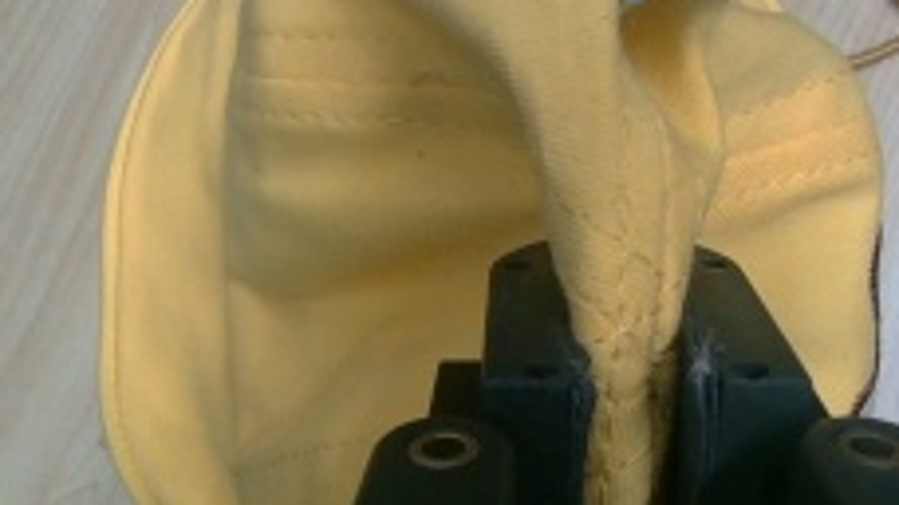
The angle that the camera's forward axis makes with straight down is 16°.
